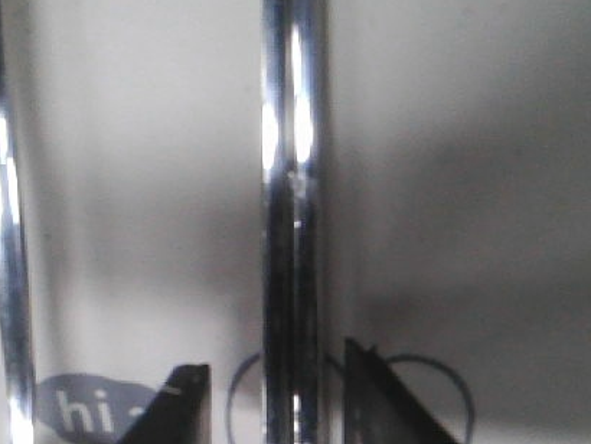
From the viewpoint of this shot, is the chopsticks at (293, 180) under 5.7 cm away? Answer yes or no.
No

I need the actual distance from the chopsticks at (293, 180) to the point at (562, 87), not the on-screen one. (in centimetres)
Somewhere around 4.4 cm.

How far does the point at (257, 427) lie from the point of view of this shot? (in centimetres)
14.1 cm, roughly.

